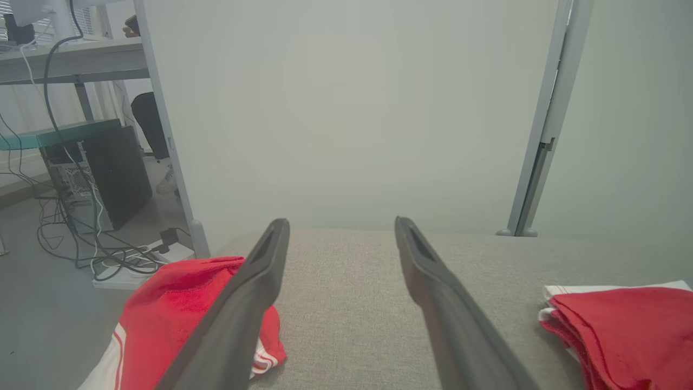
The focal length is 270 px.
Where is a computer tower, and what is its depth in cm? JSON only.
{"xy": [106, 156], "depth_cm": 131.3}
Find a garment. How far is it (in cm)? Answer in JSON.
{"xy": [143, 106], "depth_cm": 139.2}
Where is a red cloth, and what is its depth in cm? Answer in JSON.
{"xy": [624, 326], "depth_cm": 21.8}
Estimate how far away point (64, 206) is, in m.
1.208
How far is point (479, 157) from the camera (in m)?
0.694
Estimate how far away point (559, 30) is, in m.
0.567
